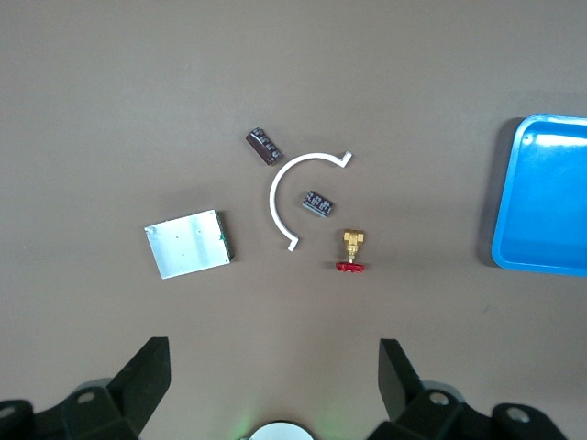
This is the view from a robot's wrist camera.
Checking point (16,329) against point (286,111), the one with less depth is point (286,111).
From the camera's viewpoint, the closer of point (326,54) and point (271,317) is point (326,54).
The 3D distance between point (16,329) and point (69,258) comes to 0.193 m.
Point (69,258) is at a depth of 0.673 m.
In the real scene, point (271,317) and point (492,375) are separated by 0.449 m, point to point.
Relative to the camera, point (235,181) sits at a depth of 0.636 m.
